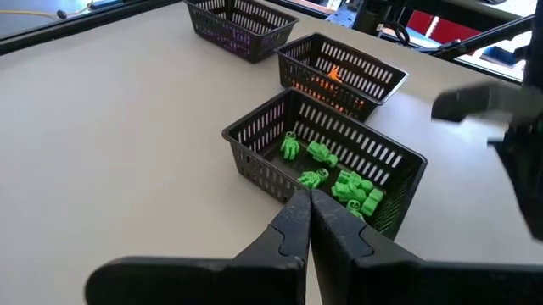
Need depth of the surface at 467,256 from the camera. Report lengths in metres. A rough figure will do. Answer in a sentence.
In camera coordinates, the surface at 467,256 has a depth of 0.25 m.
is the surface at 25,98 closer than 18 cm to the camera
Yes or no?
No
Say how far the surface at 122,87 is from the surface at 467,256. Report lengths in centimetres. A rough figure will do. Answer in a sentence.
The actual distance between the surface at 122,87 and the surface at 467,256 is close to 41 cm.
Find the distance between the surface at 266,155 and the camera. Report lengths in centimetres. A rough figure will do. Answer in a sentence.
The surface at 266,155 has a depth from the camera of 29 cm.
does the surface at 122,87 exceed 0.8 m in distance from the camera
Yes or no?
No
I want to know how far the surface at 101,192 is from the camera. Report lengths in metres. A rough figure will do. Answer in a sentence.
From where the picture was taken, the surface at 101,192 is about 0.23 m away.
